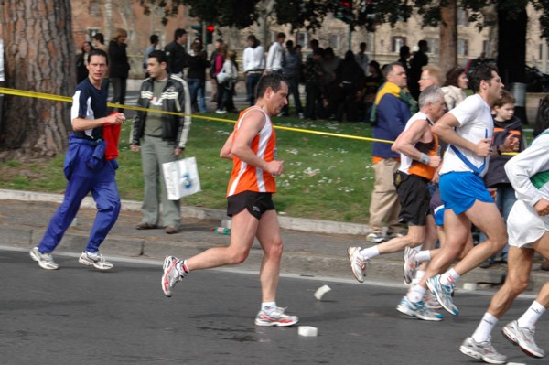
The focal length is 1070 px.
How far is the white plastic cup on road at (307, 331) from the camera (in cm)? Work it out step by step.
Endpoints: (297, 331), (317, 331)
Real size ≈ 13.7 cm
Size in pixels = 317 − 297 = 20 px
Distance = focal length × real size / size in pixels = 1070 × 13.7 / 20 = 733.0 cm
